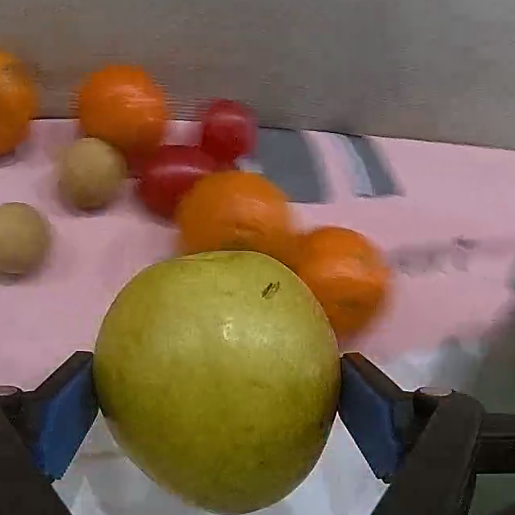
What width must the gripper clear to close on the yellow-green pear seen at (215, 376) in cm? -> About 5.6 cm.
